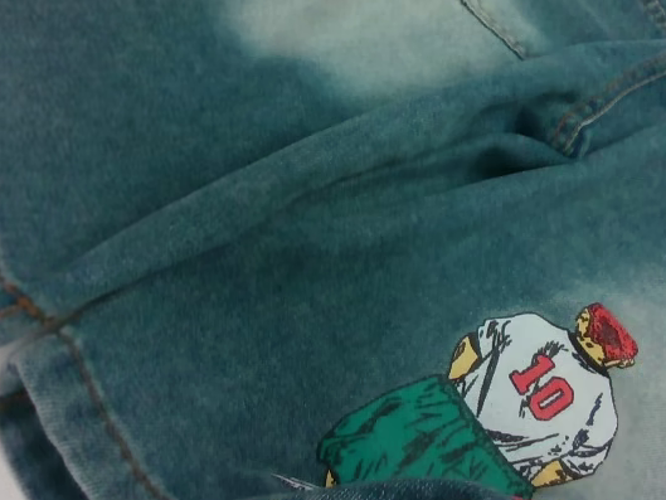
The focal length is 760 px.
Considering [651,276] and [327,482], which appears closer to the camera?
[327,482]

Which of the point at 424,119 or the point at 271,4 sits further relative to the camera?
the point at 271,4

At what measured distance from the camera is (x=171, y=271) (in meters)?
0.229

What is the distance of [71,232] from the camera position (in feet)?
0.787

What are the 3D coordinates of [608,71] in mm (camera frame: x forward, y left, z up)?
(353, -125, 81)

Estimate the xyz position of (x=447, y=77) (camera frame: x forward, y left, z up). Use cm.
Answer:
(34.3, -5.1, 7.7)

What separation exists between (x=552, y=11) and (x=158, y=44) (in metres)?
0.214

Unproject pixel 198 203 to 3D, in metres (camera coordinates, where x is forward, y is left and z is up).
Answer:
(0.231, 0.041, 0.014)

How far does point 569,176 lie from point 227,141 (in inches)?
5.52

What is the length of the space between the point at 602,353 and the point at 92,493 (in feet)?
0.619

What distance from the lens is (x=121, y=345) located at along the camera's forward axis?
0.712 ft

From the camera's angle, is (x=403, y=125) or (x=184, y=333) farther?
(x=403, y=125)

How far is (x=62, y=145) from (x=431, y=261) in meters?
0.136

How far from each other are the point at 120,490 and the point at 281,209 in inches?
3.94

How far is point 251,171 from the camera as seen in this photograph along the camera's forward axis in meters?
0.242

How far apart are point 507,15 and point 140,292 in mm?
251

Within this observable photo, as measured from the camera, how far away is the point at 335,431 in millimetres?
238

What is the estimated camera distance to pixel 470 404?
26.2cm

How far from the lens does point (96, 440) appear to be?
0.206 metres

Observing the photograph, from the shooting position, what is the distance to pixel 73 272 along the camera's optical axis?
0.686 ft

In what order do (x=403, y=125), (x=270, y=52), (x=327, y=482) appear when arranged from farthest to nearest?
(x=270, y=52) > (x=403, y=125) > (x=327, y=482)

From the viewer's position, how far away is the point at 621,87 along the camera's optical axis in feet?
1.167

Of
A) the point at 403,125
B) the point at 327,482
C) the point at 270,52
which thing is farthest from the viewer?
the point at 270,52
